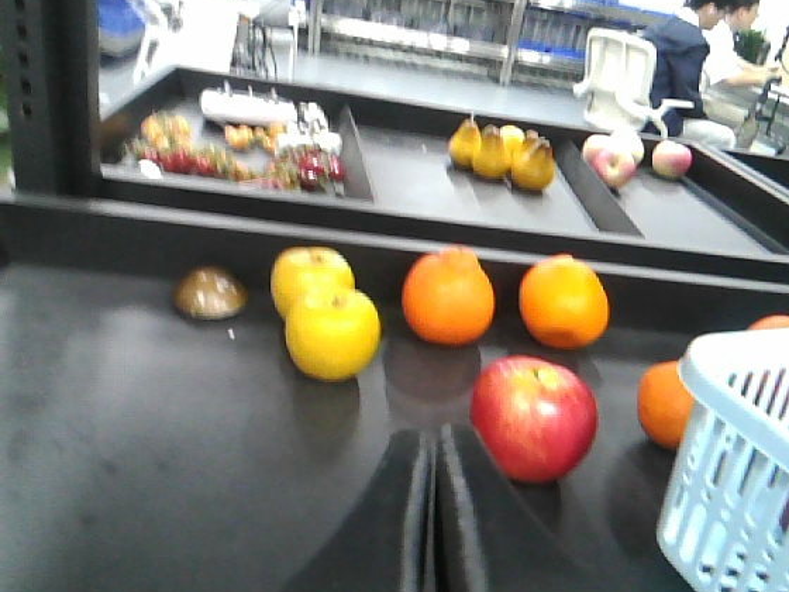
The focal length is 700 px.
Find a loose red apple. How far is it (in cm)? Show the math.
Pixel: (534, 419)
Edge pixels: (471, 419), (598, 419)
Span in pixels = 598 - 471 = 127 px
Real span ≈ 10.4 cm
Distance from the camera = focal length * real span / span in pixels = 700 * 10.4 / 127 = 57.3 cm
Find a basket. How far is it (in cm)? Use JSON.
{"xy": [747, 515], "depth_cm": 44.7}
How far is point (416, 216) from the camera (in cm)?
90.5
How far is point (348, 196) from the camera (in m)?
1.177
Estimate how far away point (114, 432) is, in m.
0.556
